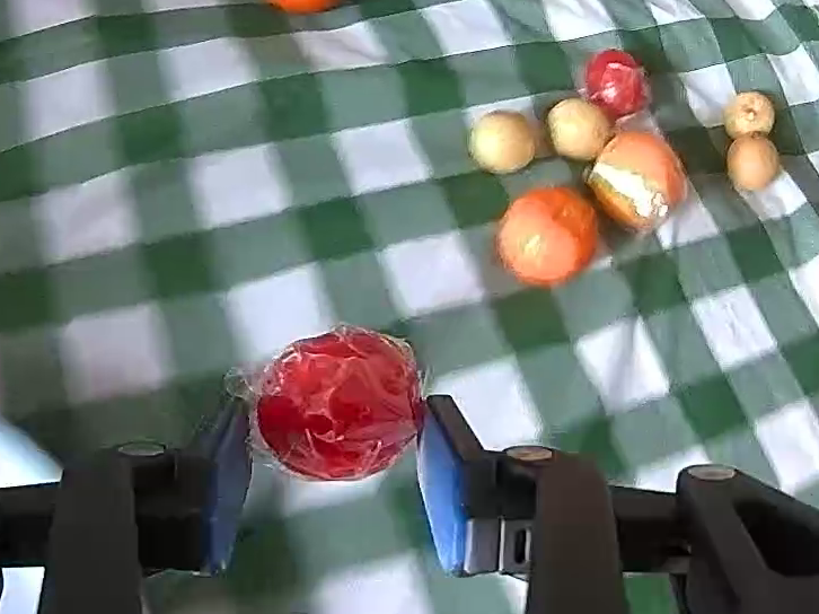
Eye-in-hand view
I'd like to know the width of the orange near (546,239). In metres, please. 0.038
Checking: how far is the red fruit near (616,81) from the orange near (546,239)? In metres, please. 0.094
